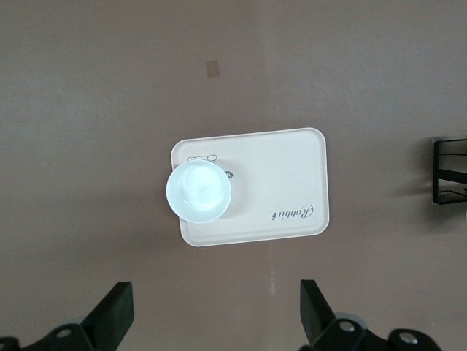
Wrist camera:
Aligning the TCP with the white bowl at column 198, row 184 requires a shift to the left.
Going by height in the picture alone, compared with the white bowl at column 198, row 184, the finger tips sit lower.
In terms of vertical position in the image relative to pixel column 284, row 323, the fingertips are further up.
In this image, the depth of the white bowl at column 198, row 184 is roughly 55.7 centimeters.
